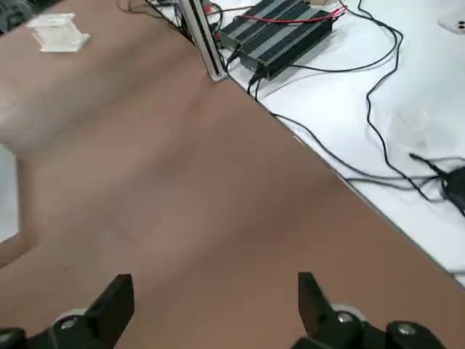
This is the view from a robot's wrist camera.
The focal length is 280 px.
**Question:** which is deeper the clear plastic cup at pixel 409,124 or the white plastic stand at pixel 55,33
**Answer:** white plastic stand

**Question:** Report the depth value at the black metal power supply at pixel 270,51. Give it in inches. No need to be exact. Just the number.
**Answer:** 28

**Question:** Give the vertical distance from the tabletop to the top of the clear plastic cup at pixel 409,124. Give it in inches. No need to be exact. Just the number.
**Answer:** 2

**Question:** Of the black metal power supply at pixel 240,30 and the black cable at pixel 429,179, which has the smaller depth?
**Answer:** black cable

